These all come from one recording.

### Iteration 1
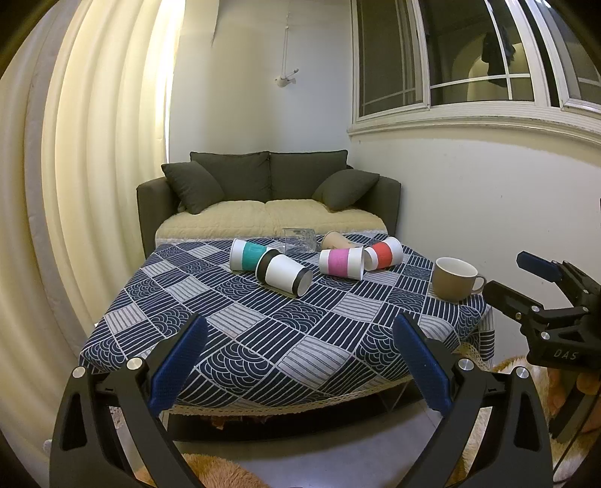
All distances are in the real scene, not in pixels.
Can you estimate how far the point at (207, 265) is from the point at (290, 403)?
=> 37.6 cm
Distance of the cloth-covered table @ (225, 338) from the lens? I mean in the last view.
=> 31.0 cm
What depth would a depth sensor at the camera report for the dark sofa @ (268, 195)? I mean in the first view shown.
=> 148.8 cm

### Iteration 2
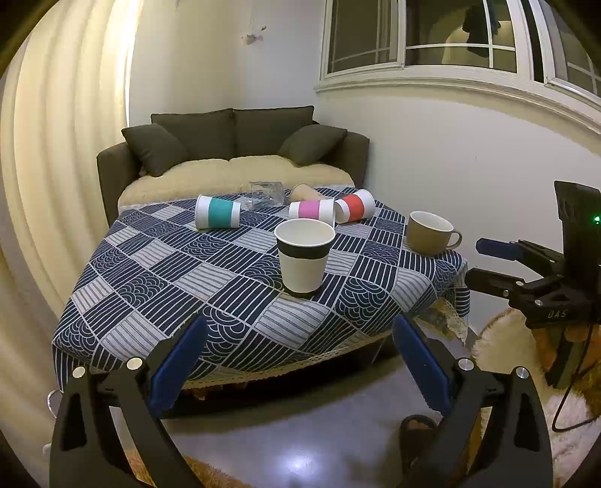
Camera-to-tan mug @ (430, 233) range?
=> 39.8 cm
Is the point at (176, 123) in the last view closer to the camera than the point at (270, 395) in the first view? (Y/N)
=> N
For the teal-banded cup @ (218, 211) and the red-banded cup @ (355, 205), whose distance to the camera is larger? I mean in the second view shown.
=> the red-banded cup
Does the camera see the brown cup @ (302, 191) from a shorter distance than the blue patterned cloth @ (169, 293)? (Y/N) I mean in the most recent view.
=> N
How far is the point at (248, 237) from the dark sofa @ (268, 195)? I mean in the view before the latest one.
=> 56.8 cm
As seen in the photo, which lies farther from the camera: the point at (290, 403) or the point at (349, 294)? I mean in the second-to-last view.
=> the point at (349, 294)
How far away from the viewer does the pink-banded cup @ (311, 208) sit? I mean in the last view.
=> 46.1 cm
